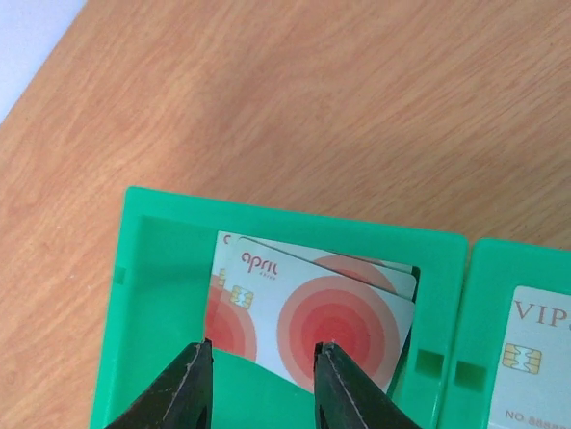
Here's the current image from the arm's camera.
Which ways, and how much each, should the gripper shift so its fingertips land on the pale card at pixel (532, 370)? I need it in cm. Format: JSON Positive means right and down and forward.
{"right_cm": 9.8, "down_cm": 3.3, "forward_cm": 3.0}
